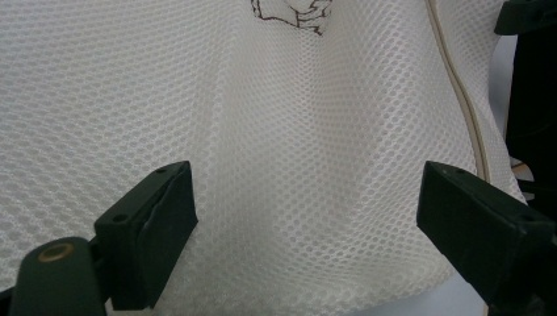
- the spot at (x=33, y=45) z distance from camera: 13 cm
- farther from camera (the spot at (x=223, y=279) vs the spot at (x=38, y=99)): the spot at (x=38, y=99)
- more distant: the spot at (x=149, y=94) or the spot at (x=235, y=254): the spot at (x=149, y=94)
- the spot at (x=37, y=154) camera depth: 11 cm
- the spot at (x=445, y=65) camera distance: 19 cm
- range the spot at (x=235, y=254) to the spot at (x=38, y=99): 11 cm
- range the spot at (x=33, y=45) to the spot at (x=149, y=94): 5 cm
